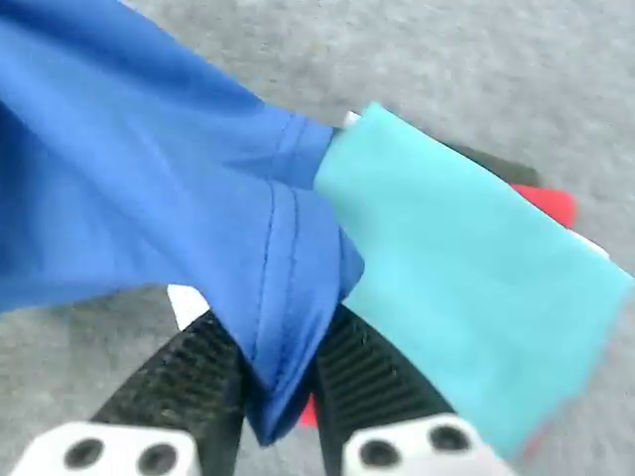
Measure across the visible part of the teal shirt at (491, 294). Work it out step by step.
Physical size ≈ 17.4 cm
Endpoints: (333, 143), (584, 383)
Size in pixels = sqrt((584 - 333)^2 + (383 - 143)^2) = 347 px
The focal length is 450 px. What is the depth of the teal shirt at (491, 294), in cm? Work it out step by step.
Distance from the camera = focal length * physical size / size in pixels = 450 * 17.4 / 347 = 22.6 cm
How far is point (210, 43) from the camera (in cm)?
29.0
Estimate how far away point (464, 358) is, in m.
0.218
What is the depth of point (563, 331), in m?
0.217
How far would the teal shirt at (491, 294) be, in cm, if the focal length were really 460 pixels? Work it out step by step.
Distance from the camera = focal length * physical size / size in pixels = 460 * 17.4 / 347 = 23.1 cm
